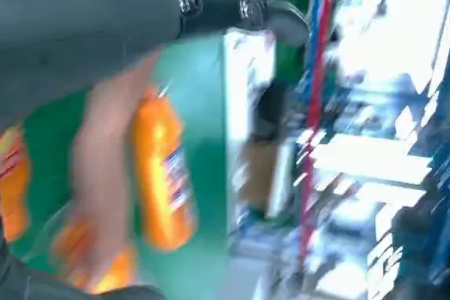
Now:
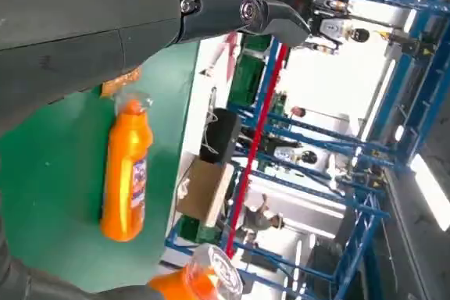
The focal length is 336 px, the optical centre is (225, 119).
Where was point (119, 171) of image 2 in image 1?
[148, 172]
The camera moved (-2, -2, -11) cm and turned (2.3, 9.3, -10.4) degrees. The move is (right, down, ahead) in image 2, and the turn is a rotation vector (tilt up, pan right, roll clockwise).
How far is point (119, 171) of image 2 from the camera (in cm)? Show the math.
In image 1: (148, 172)
Lens distortion: small
Corrected for the turn = (148, 172) rotated by (-2.3, -9.3, 10.4) degrees = (77, 168)
Shift in x = 77 - 119 = -42 px
Pixels from centre = 77 - 225 = -148 px
Depth = (focal length * move right - pixels from centre * move ahead) / shift = (336 * (-2) - (-148) * (-11)) / (-42) = (-672 - 1628) / (-42) = -2300 / (-42) = 54.8 cm
